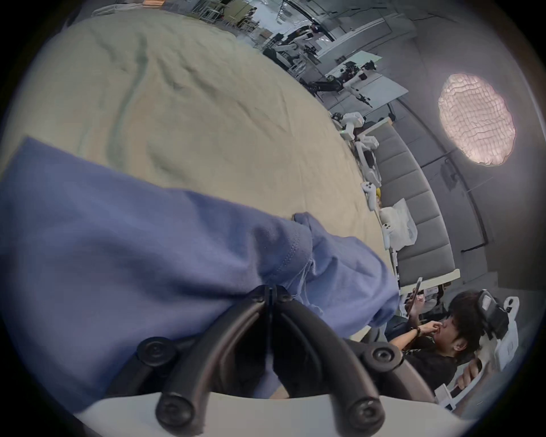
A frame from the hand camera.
How far away from the viewer does the spot at pixel <150, 274> sit?
A) 146 mm
B) 68 mm
C) 314 mm
B
Need depth of the spot at pixel <276, 214> from the camera.
A) 109 mm
B) 251 mm
C) 379 mm
D) 166 mm
D
Give me the range from the camera to the spot at pixel <283, 154>.
A) 222 mm
B) 339 mm
C) 519 mm
A
Next, the distance between the spot at pixel <150, 274> and the spot at pixel <283, 154>.
A) 304 mm
B) 213 mm
B
Estimate the distance from the camera to the spot at pixel <247, 198>.
A) 145 mm
B) 298 mm
A
